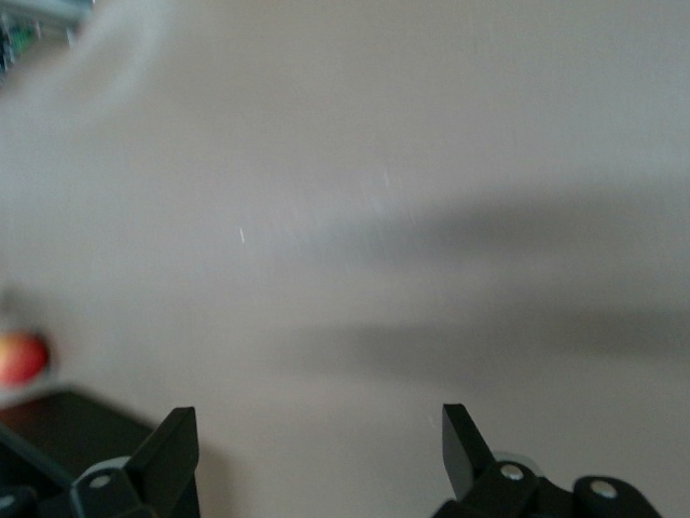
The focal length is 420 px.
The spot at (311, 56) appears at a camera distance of 269 millimeters.
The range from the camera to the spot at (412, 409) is 270 millimeters.
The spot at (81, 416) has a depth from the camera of 488 millimeters.
